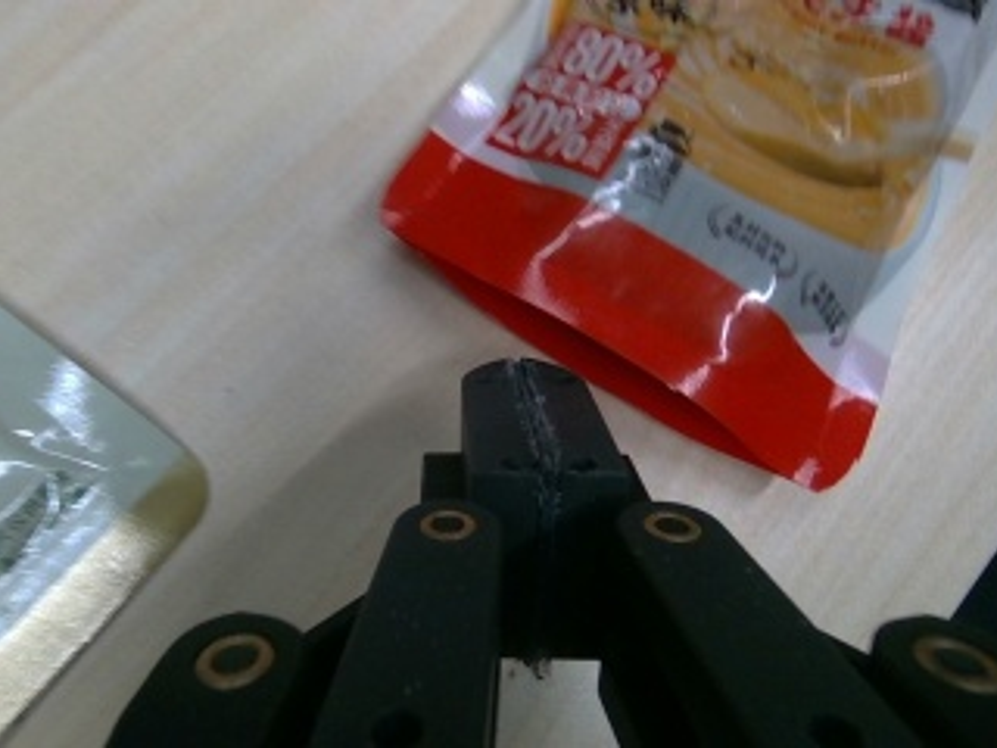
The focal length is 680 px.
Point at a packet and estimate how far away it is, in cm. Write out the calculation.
Position in the image: (680, 179)
Edge pixels: (485, 63), (924, 247)
Size in the image = sqrt((924 - 485)^2 + (247 - 63)^2) = 476 px
Physical size ≈ 9.5 cm
Distance from the camera = focal length * physical size / size in the image = 680 * 9.5 / 476 = 13.6 cm
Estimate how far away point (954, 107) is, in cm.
13.6
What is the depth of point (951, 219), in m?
0.137
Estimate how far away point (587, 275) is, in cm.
12.1
